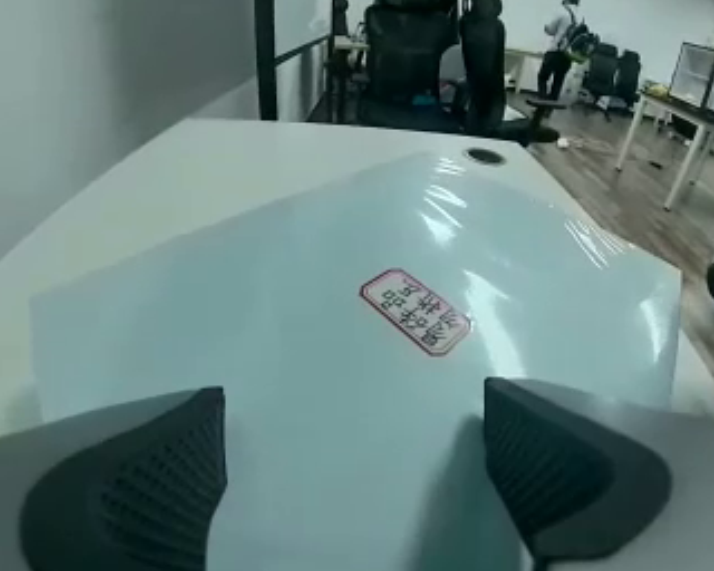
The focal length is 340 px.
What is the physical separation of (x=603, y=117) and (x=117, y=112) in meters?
5.81

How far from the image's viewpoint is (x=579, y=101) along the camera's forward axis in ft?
13.67

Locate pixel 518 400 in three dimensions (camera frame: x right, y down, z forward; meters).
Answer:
(0.036, 0.026, 0.071)

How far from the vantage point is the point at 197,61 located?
2.651ft

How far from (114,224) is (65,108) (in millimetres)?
382

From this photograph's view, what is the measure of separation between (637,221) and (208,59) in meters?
2.70

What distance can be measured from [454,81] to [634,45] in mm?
4922

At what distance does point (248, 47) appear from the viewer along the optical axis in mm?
1140

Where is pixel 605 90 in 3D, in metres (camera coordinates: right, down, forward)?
(3.790, -2.788, 3.854)

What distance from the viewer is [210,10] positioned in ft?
2.57

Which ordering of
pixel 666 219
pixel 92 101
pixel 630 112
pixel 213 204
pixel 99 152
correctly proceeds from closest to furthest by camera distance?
pixel 213 204
pixel 92 101
pixel 99 152
pixel 666 219
pixel 630 112

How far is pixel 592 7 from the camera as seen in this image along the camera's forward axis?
3.35m

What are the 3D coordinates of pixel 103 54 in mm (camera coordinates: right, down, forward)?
(-496, -427, 461)

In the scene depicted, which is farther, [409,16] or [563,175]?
[563,175]

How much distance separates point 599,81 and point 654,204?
3131 millimetres

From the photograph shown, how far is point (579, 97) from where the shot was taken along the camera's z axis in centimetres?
411.7

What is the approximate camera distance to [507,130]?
164.2cm

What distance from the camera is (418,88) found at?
1811 millimetres

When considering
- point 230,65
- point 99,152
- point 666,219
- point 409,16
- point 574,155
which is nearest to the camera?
point 99,152

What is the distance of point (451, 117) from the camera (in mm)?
1729

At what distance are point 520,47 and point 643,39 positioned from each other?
2.30 m

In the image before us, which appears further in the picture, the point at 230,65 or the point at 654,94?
the point at 654,94
